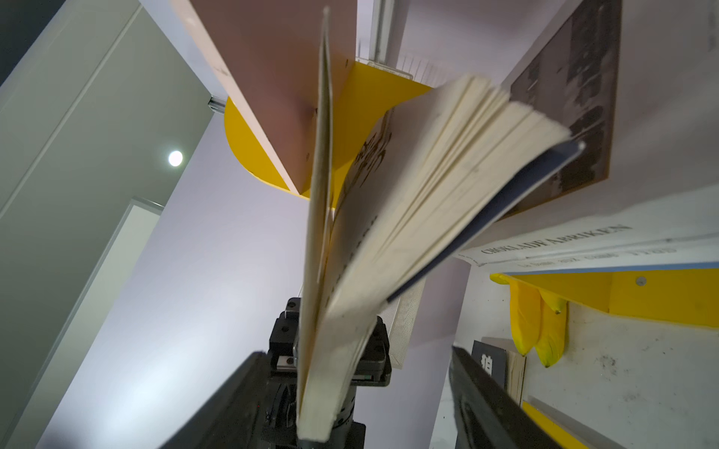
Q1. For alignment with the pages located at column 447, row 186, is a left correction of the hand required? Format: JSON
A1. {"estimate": false}

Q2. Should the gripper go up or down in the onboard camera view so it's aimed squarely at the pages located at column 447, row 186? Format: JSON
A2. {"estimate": "up"}

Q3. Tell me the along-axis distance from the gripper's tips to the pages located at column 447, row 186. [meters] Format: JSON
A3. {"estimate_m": 0.005}

